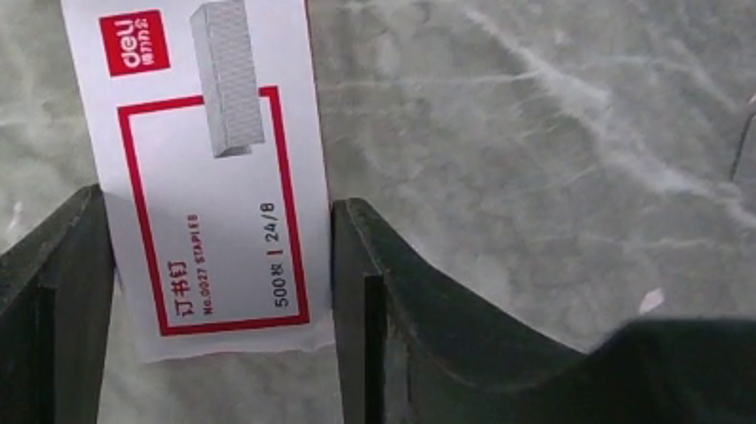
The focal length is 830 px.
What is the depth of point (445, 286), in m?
0.097
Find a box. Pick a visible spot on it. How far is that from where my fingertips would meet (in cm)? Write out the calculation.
Where the fingertips would meet: pixel (228, 214), depth: about 14.9 cm
Box: pixel (192, 42), depth: about 13.3 cm
Forward = object depth - fingertip depth = 13.3 - 14.9 = -1.6 cm
Right of the fingertips: about -0.5 cm
Down from the fingertips: about -2.9 cm
Total distance = sqrt(forward^2 + right^2 + down^2) = sqrt((-1.6)^2 + (-0.5)^2 + (-2.9)^2) = 3.3 cm
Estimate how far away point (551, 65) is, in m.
0.148
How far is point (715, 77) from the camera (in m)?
0.149
